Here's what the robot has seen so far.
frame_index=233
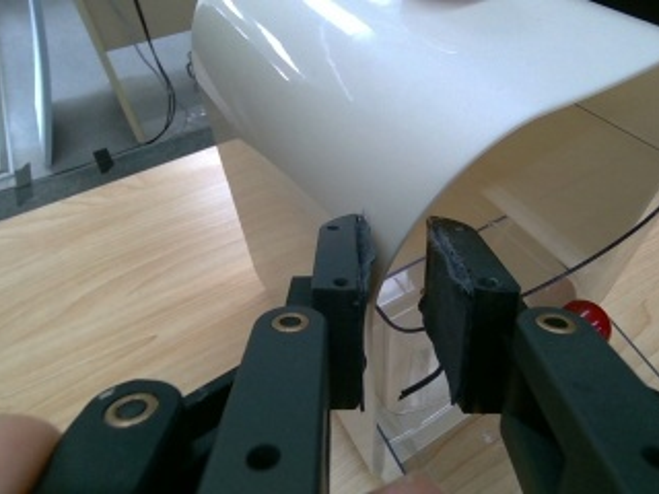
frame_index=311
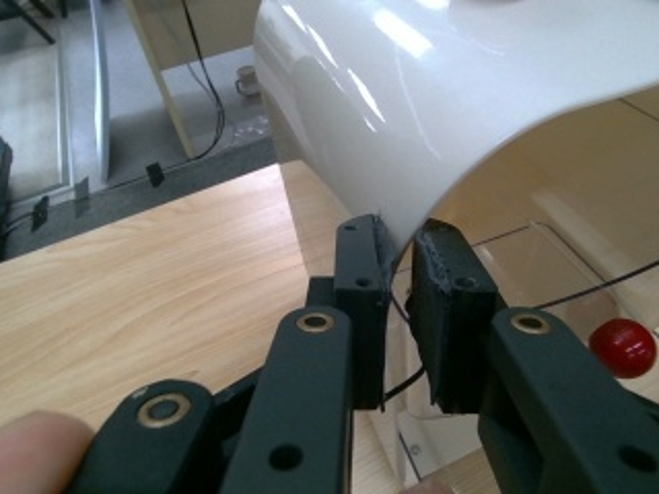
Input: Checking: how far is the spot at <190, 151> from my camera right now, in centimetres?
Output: 164.1
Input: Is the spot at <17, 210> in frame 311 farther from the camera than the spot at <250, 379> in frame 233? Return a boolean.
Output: True
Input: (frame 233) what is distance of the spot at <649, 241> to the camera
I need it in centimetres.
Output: 33.3
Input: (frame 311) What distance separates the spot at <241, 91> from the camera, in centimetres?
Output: 193.1
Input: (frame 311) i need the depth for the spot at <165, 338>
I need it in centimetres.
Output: 32.0
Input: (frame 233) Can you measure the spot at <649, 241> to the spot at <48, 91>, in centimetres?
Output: 181.9
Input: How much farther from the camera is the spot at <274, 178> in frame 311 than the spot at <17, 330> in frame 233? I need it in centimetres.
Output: 10.8
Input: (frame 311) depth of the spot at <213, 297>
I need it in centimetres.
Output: 34.0
